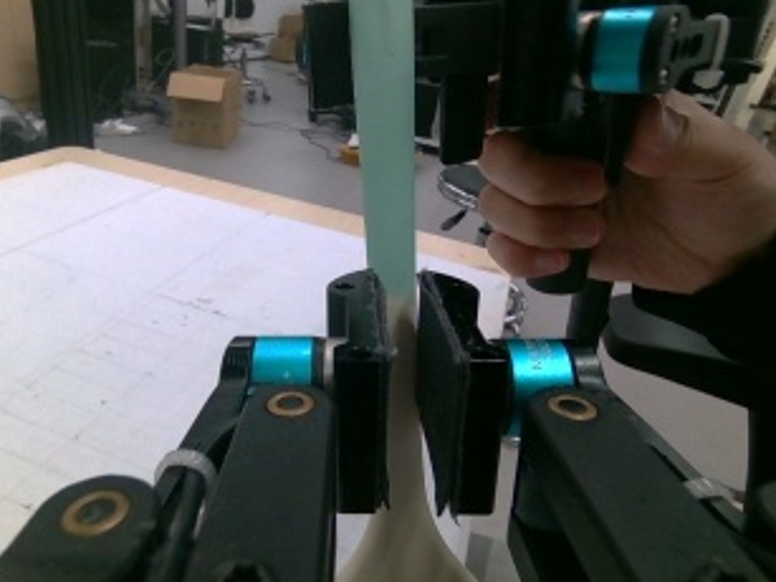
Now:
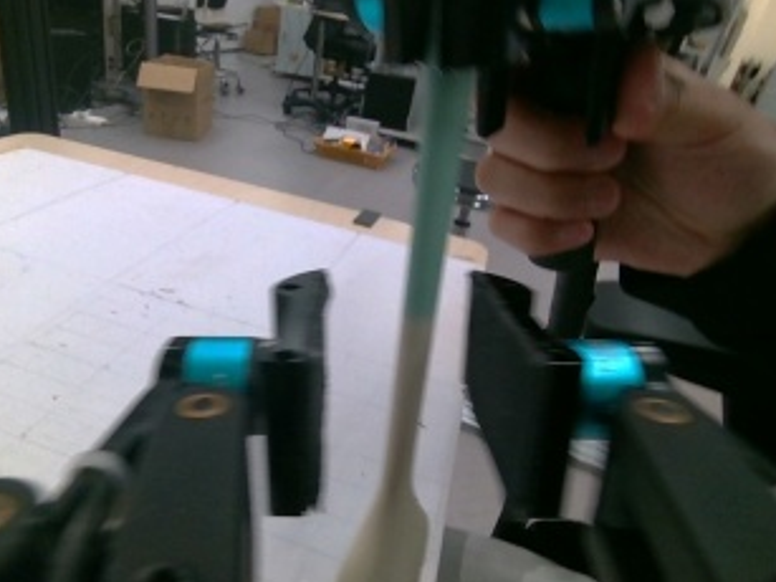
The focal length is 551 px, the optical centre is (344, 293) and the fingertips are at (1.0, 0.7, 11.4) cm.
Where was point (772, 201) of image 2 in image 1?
[769, 230]
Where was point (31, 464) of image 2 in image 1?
[83, 464]
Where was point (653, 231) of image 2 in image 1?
[659, 255]
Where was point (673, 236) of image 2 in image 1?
[678, 260]
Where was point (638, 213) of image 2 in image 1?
[646, 239]
